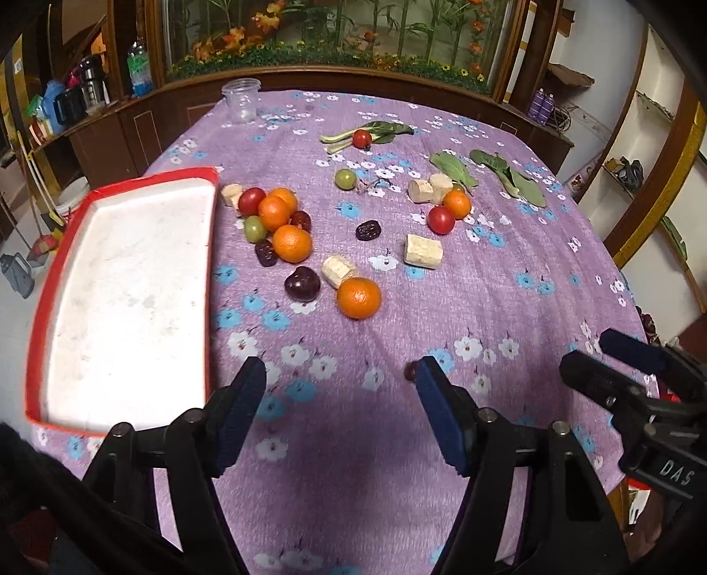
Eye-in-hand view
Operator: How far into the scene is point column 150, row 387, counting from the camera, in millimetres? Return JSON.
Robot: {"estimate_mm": 166}
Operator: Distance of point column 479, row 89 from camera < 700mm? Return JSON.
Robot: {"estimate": false}
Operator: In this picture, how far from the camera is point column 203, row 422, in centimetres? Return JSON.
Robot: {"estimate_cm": 6.9}
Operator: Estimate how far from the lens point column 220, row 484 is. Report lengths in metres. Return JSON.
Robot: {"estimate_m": 0.137}
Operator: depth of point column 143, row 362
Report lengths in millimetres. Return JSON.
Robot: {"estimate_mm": 175}
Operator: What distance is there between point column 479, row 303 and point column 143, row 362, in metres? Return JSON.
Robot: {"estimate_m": 0.310}
